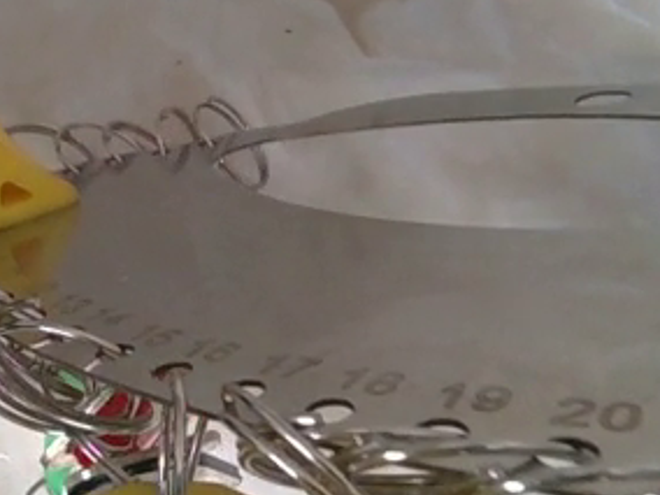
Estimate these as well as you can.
1. please estimate depth for the surface at x=75, y=110
23.0 cm
2. What distance is the surface at x=593, y=201 from the camera at?
20.4 cm
3. What's the range from the camera to the surface at x=591, y=224?
20.4 cm
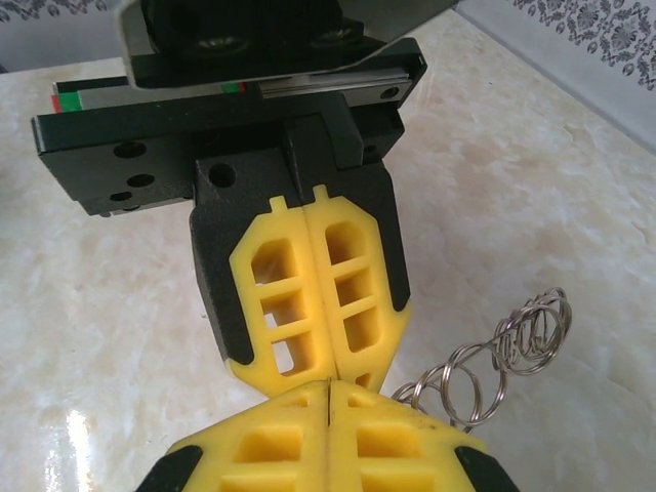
4. please estimate depth for the surface at x=275, y=89
10.1 cm
5. What distance is the surface at x=155, y=153 from the camera at?
9.3 cm
6. What's the range from the camera to the surface at x=339, y=150?
10.0 cm
